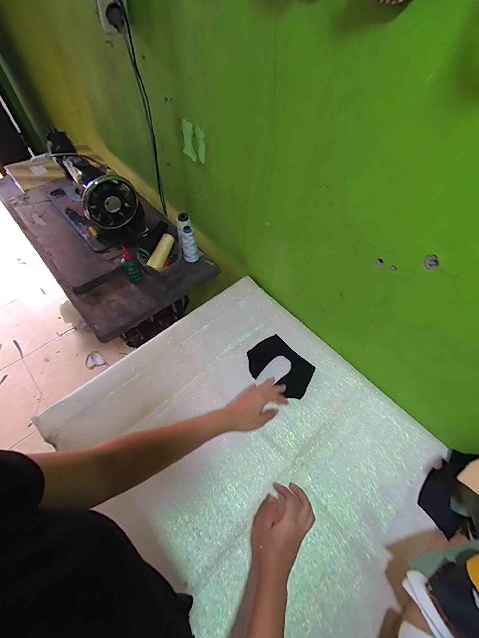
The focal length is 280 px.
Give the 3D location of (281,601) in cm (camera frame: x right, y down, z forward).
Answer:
(5.8, 38.8, 37.9)

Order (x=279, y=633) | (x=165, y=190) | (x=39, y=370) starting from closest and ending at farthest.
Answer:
(x=279, y=633) → (x=165, y=190) → (x=39, y=370)

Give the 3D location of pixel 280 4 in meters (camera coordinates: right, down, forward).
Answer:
(0.054, -0.413, 0.362)

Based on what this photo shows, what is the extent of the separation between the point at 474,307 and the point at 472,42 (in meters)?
0.29

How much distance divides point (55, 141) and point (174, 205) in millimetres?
373

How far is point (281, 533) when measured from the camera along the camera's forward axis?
422 millimetres

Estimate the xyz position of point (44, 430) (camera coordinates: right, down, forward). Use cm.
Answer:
(-39.4, 22.7, 55.8)

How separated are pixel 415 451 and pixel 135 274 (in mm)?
788

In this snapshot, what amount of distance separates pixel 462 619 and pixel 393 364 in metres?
0.37

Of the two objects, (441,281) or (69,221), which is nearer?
(441,281)

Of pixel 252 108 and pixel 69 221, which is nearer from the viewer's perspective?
pixel 252 108

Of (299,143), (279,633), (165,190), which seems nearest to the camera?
(279,633)

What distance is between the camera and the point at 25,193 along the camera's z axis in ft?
3.21

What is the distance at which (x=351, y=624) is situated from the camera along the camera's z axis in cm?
43.4

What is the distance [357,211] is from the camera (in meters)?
0.44

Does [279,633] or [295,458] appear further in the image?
[295,458]

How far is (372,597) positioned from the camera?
450mm

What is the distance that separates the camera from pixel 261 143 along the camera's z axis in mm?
514

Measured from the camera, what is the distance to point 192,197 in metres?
0.83

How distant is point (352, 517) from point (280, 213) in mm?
610

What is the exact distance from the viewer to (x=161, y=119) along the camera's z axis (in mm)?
725

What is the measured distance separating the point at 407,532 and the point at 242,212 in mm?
745

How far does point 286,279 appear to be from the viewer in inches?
27.82
